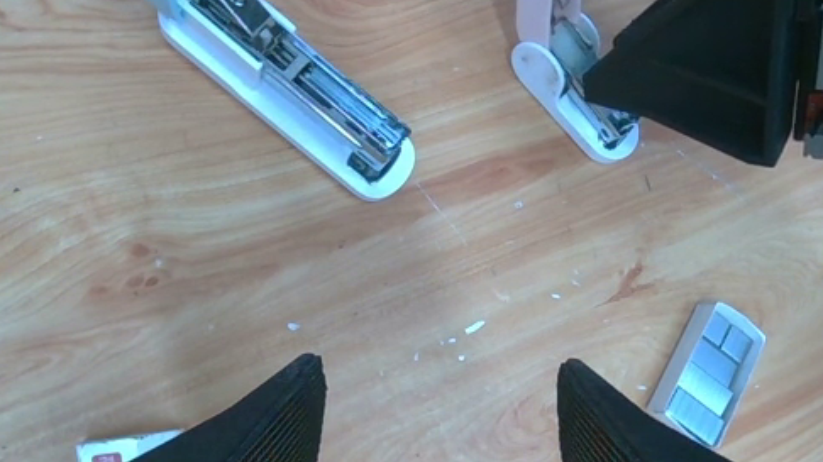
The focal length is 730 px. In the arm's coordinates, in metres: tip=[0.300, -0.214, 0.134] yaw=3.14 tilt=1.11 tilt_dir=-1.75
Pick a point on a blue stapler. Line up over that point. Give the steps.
Blue stapler: pixel (293, 95)
Going straight down, the gripper lands at: (330, 395)
Error right in the picture ≈ -0.023 m
Error up in the picture ≈ 0.100 m
Picture right, in the arm's axes = (cos(yaw), sin(yaw)) = (cos(3.14), sin(3.14)) = (-1.000, 0.002)
Picture up, in the arm's axes = (-sin(yaw), cos(yaw)) = (-0.002, -1.000)
Move = error right × picture right + error up × picture up = -0.023 × (-1.000, 0.002) + 0.100 × (-0.002, -1.000) = (0.023, -0.100) m
Target = tip + move = (0.300, -0.214) + (0.023, -0.100) = (0.323, -0.314) m
Distance to move = √(0.023² + (-0.100)²) = 0.103 m
Already lined up (within 0.02 m)? 0.103 ≥ 0.02, so no
